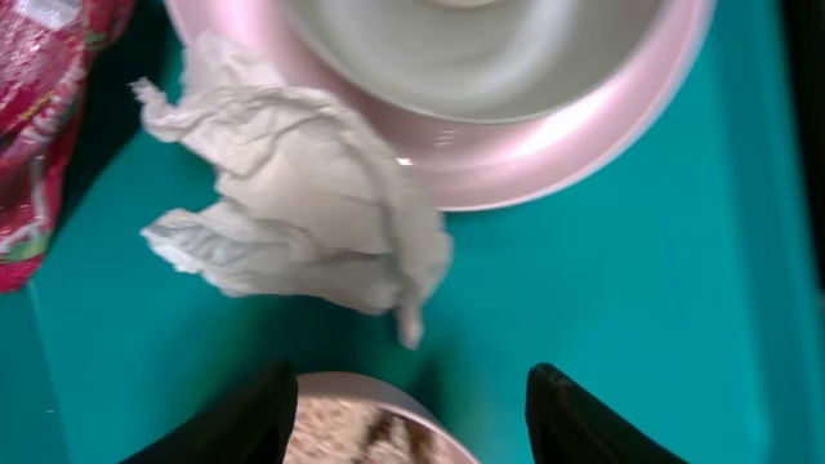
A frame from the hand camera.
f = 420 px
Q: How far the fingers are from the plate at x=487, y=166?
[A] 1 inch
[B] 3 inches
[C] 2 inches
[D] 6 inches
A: B
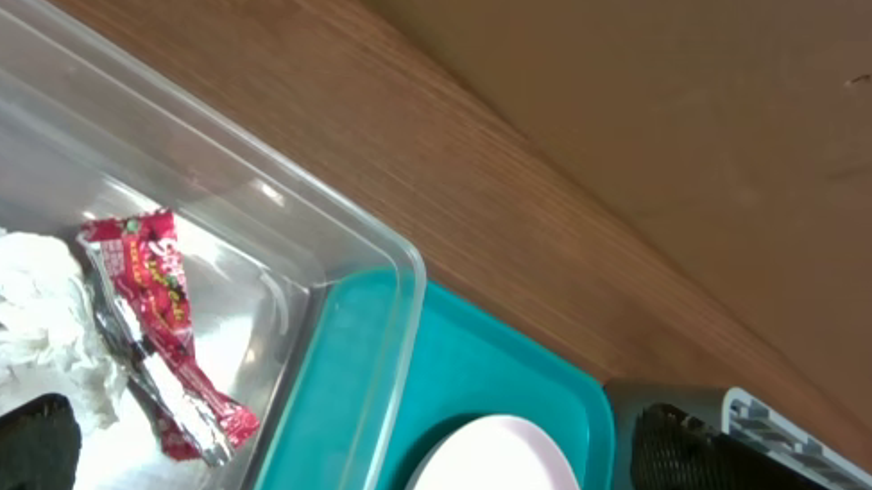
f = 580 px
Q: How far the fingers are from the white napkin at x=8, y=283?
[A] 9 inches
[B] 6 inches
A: A
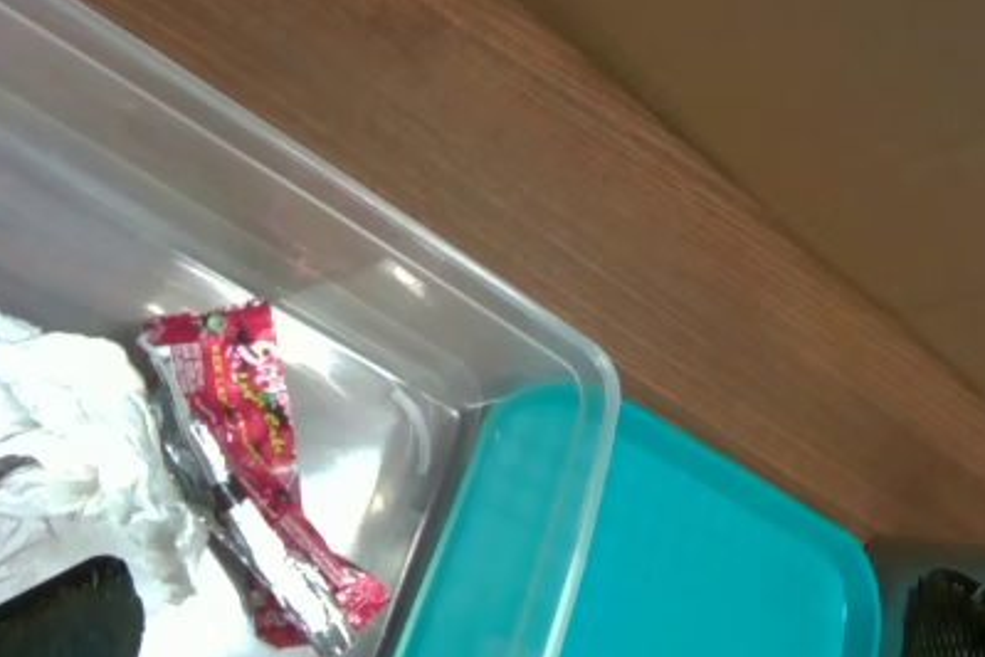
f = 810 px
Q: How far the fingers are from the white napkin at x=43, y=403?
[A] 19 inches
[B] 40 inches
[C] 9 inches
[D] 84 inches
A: C
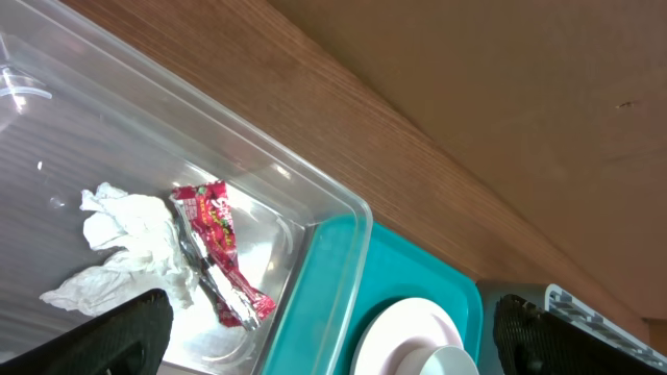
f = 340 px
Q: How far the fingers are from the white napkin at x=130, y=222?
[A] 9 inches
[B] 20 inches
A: A
